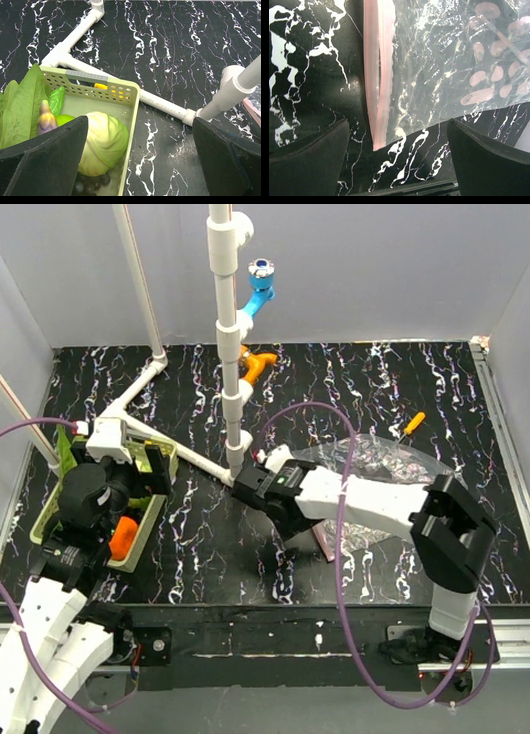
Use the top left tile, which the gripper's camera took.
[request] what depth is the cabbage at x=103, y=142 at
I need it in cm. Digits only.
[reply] 23.6
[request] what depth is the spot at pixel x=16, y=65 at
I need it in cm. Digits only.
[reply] 44.3
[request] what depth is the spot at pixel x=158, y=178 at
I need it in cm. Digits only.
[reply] 33.2
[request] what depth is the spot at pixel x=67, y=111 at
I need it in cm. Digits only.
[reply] 38.3
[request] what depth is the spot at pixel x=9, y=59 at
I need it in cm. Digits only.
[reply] 45.0
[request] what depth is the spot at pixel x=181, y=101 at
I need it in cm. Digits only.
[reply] 40.9
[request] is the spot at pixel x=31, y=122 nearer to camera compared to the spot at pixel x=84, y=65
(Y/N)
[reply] Y.
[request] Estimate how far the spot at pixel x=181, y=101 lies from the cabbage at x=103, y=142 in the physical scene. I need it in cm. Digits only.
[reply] 23.9
